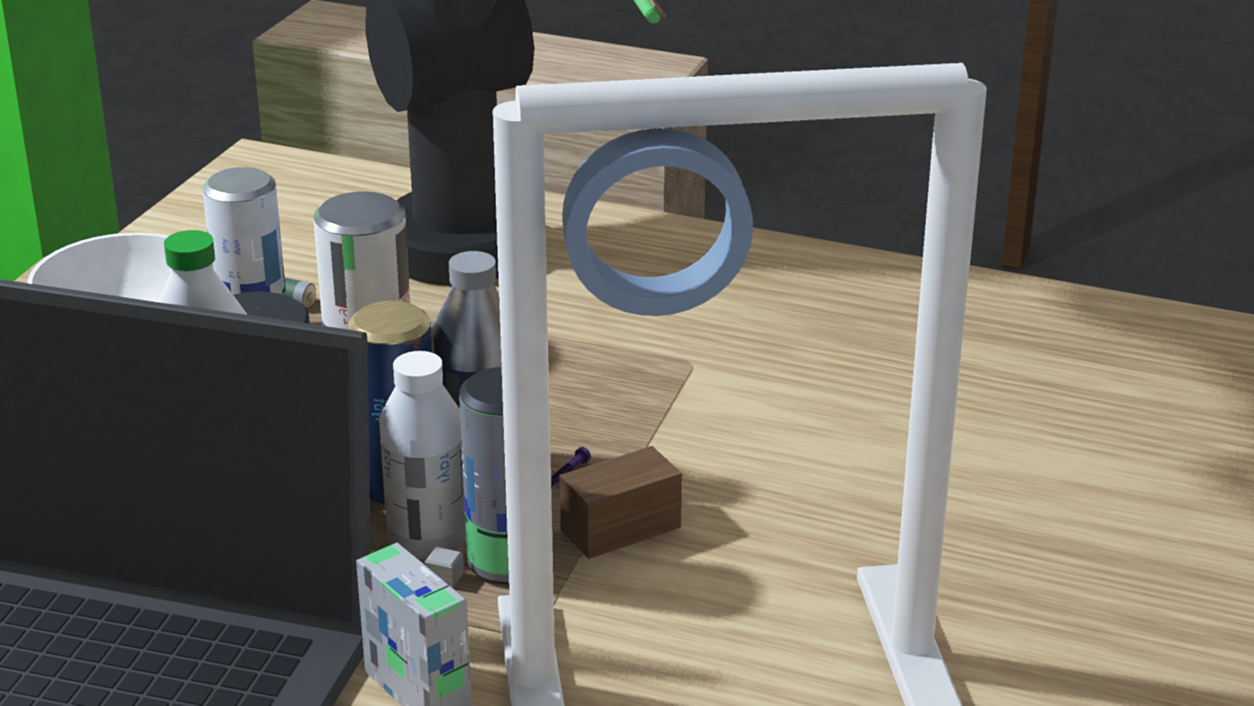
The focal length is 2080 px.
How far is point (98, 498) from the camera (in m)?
1.27
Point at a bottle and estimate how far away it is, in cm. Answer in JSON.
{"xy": [422, 459], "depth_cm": 130.3}
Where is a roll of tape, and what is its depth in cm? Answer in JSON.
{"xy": [680, 284], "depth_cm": 108.8}
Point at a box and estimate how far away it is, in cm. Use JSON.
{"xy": [413, 631], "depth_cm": 117.2}
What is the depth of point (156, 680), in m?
1.22
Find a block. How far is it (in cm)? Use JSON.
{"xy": [446, 564], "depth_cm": 130.7}
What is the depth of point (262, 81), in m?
3.00
